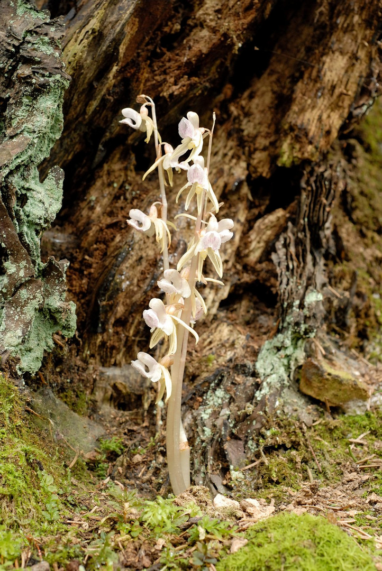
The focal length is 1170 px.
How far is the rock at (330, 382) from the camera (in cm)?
56.5
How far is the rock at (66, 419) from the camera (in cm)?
53.9
